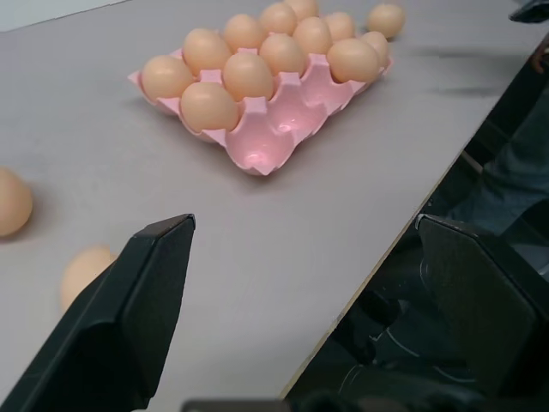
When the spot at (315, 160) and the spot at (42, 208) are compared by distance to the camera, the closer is the spot at (42, 208).
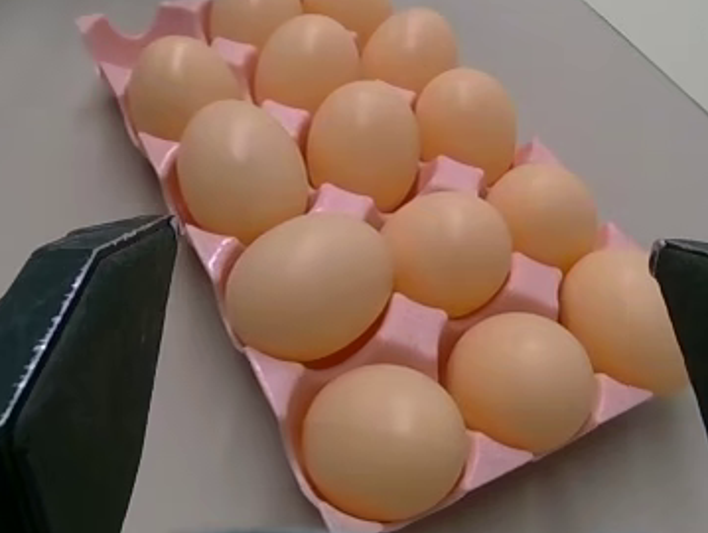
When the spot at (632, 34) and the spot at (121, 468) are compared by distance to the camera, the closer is the spot at (121, 468).
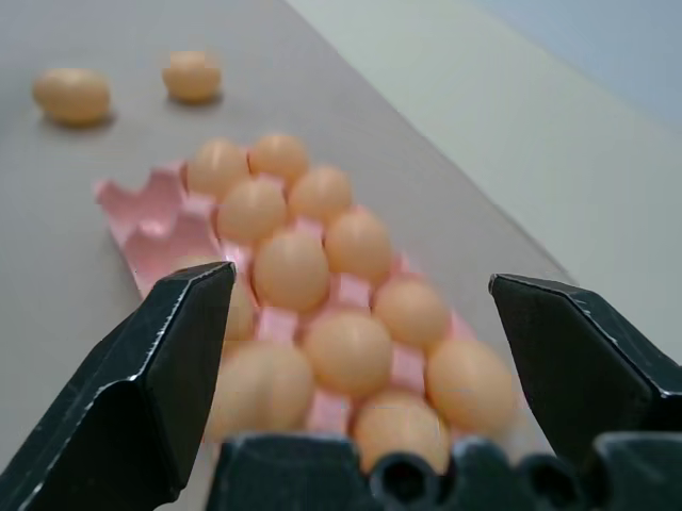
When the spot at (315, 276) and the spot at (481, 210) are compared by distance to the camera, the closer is the spot at (315, 276).
